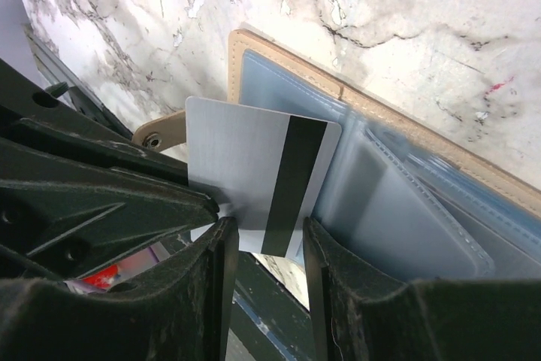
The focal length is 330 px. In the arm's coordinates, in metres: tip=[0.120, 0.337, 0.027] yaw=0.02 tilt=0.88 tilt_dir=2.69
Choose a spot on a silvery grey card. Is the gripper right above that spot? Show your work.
Silvery grey card: at (260, 150)
Where the gripper would land: (270, 223)
Gap right in the picture ≈ 0.005 m, after correcting for the viewing angle (in raw pixels, the point is left of the landing spot)
Gap up in the picture ≈ 0.040 m
Picture right, in the arm's axes = (cos(yaw), sin(yaw)) = (cos(0.02), sin(0.02)) = (1.000, 0.020)
Picture up, in the arm's axes = (-sin(yaw), cos(yaw)) = (-0.020, 1.000)
Move = gap right × picture right + gap up × picture up = 0.005 × (1.000, 0.020) + 0.040 × (-0.020, 1.000) = (0.004, 0.040) m
Target = tip + move = (0.120, 0.337) + (0.004, 0.040) = (0.124, 0.377) m
Length of the move = √(0.004² + 0.040²) = 0.040 m
Lined up (within 0.02 m)? 0.040 ≥ 0.02, so no
